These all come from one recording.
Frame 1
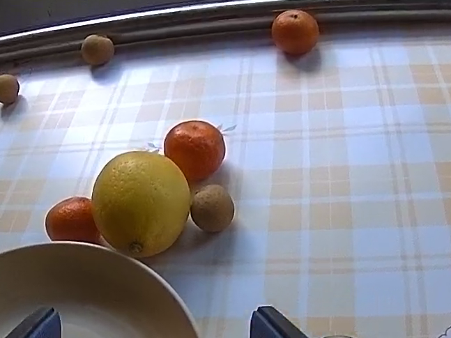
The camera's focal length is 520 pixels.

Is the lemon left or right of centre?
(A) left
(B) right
(A)
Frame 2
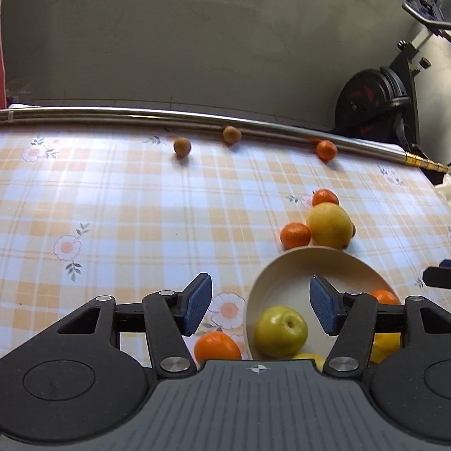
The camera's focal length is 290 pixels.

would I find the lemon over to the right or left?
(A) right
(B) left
(A)
